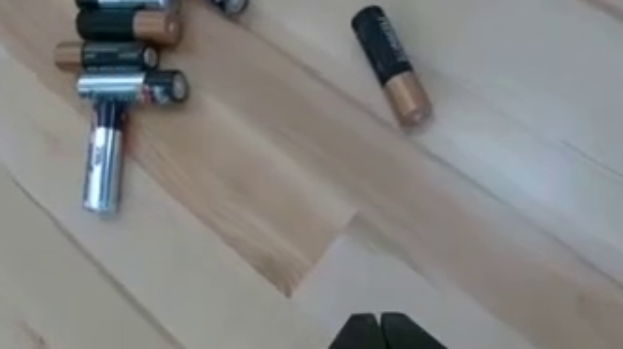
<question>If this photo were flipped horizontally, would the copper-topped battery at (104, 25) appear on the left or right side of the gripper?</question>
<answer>Right</answer>
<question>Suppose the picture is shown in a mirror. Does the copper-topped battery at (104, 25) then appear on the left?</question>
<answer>No</answer>
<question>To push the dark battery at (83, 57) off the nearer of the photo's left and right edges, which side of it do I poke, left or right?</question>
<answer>Right</answer>
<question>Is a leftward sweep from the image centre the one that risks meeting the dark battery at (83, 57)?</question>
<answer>Yes</answer>
